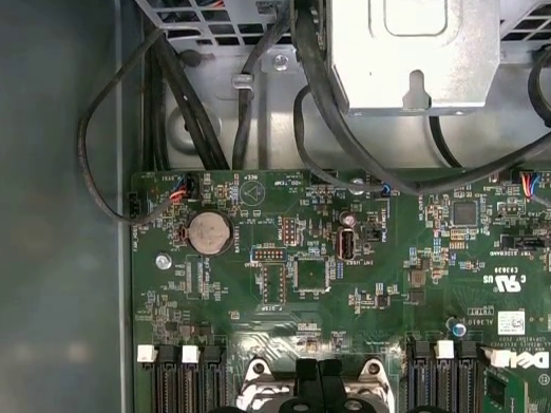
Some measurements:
how far away is the coin cell battery at (x=210, y=231) from the camera in this shot
(Unit: inches)
I'd say 7.9 inches.
How far apart, point to point, are the drive cage at (x=414, y=32) and the coin cell battery at (x=210, y=231) (inches)?
Estimated: 4.9 inches.
the depth at the motherboard at (x=308, y=275) (inches)?
The camera is 7.9 inches from the motherboard at (x=308, y=275).
What is the depth value of the drive cage at (x=414, y=32) (inches)?
The depth is 4.7 inches.
Tell me how far into the scene the spot at pixel (x=452, y=277) sits, measured from the camera. (Unit: inches)
I'd estimate 7.7 inches.
Which is the far one, the spot at pixel (x=221, y=124) or the spot at pixel (x=11, y=56)?
It's the spot at pixel (x=221, y=124).
